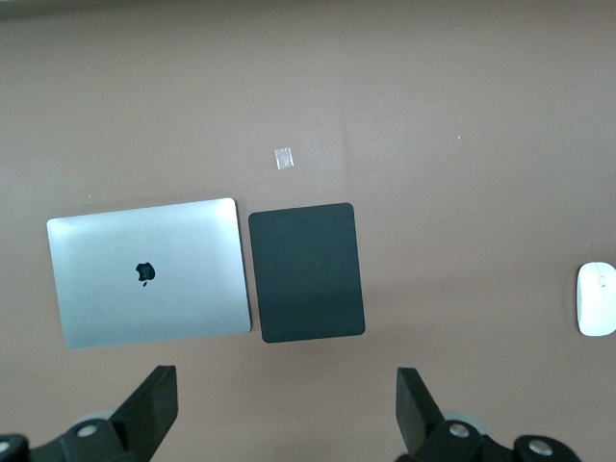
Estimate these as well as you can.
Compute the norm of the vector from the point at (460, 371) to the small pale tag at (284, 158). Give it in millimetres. 428 mm
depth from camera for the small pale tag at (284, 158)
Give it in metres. 0.567 m
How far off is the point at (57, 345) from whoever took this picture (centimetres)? 60.8 cm
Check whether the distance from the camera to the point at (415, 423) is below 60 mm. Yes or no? no
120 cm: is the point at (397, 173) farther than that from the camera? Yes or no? no
